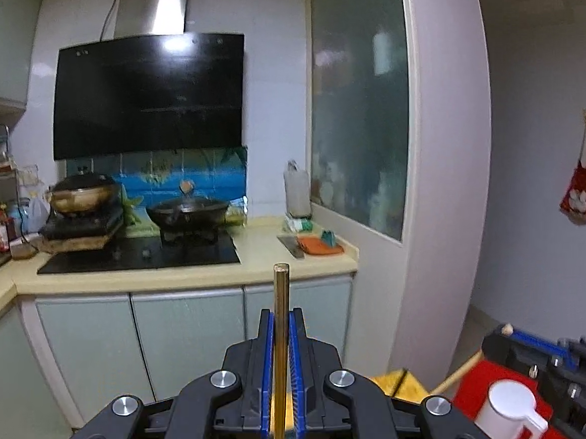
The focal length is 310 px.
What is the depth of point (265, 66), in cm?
129.7
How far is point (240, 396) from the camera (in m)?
0.076
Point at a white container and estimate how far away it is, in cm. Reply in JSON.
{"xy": [298, 183], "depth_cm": 137.9}
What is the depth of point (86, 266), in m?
0.927
